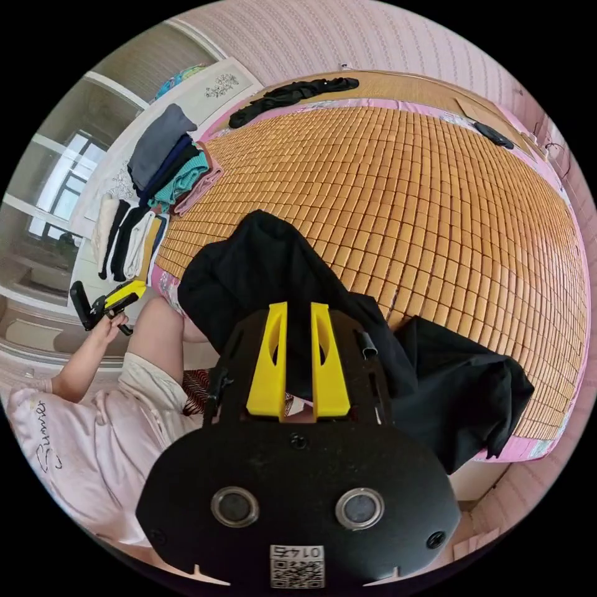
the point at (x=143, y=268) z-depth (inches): 20.5
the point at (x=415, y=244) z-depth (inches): 9.0
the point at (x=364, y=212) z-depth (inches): 10.8
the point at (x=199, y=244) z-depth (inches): 16.8
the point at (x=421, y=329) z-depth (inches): 8.0
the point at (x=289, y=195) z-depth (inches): 13.7
